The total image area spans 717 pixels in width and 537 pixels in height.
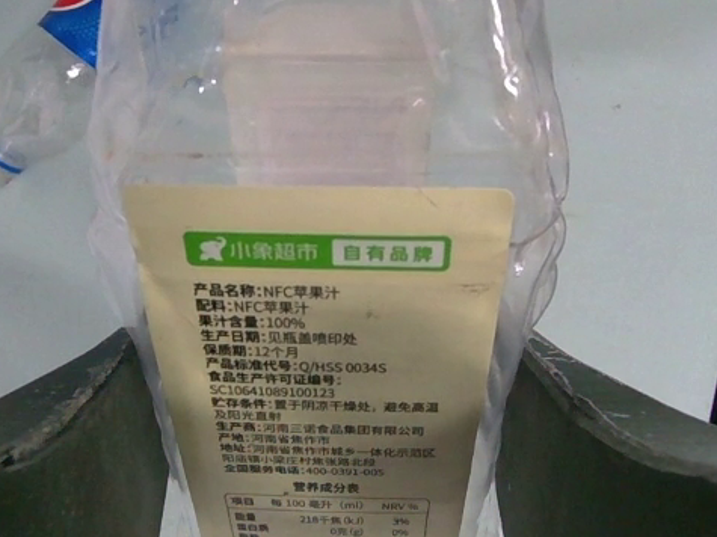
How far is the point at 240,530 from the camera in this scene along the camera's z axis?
123 millimetres

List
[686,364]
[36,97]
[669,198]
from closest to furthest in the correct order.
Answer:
[686,364], [669,198], [36,97]

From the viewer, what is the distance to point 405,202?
0.277 ft

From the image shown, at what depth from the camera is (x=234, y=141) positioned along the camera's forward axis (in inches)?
3.34

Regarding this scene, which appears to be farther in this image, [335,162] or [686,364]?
[686,364]

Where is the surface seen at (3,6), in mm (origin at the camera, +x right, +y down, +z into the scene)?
(-256, -189, 451)

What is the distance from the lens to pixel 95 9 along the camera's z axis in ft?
1.193

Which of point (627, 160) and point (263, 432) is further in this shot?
point (627, 160)

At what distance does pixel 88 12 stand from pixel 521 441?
14.15 inches

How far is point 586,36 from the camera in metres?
0.355

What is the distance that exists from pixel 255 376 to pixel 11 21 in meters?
0.457

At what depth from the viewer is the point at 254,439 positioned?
0.109m

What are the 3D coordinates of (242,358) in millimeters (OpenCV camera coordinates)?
(-18, 14, 99)

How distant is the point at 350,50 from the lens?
0.087 metres

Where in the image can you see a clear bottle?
(322, 103)

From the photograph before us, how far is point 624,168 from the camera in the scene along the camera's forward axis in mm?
332

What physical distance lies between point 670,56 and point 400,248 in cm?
32.1
